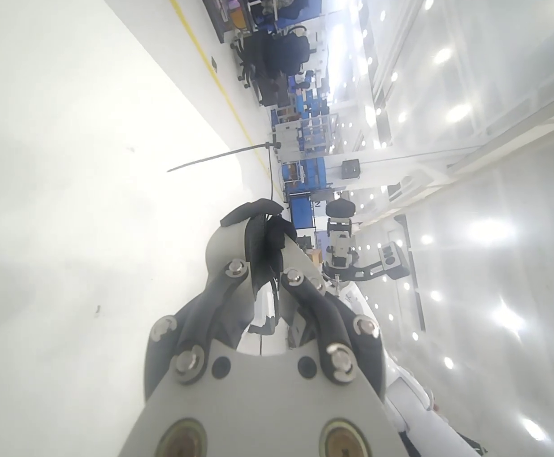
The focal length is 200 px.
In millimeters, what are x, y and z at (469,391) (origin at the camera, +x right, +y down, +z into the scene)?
(4545, 3870, 5026)

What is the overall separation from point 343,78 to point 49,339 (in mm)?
7701

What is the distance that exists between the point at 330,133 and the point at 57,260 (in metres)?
6.836

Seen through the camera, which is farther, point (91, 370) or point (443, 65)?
point (443, 65)

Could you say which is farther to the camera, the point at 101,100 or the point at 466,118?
the point at 466,118

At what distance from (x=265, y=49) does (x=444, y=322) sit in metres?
7.603

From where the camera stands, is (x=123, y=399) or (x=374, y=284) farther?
(x=374, y=284)

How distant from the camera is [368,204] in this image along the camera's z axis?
8.134m

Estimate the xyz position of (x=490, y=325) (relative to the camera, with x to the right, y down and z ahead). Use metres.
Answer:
(4.676, 2.121, 4.637)

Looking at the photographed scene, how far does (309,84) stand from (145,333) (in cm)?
552.4

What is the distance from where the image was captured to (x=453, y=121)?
516.8 centimetres

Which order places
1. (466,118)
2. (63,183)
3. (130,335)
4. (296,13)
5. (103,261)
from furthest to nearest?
1. (466,118)
2. (296,13)
3. (130,335)
4. (103,261)
5. (63,183)

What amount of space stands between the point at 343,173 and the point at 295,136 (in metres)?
2.539

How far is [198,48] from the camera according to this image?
1.866 m

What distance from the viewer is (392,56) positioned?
205.01 inches

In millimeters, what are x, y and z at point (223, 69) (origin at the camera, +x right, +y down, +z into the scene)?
(-671, -1991, 2435)

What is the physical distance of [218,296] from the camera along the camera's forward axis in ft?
0.263

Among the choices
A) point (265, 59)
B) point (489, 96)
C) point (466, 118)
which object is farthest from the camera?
point (466, 118)

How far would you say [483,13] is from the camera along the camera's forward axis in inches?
148.32

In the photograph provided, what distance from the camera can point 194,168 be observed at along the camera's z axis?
43.4 cm

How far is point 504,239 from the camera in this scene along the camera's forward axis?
4512 mm

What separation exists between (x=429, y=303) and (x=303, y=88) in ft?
22.579

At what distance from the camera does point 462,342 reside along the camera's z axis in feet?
17.112
